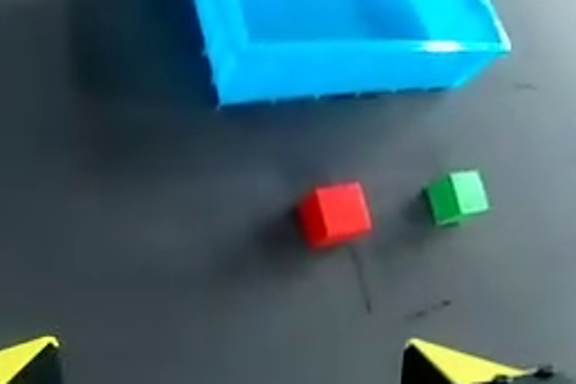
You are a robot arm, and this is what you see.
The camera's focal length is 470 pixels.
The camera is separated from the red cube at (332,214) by 10.6 inches.
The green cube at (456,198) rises 1.1 inches from the table.
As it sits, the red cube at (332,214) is 1.1 inches tall.
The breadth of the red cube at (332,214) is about 1.6 inches.
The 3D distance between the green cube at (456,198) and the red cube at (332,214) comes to 3.9 inches.
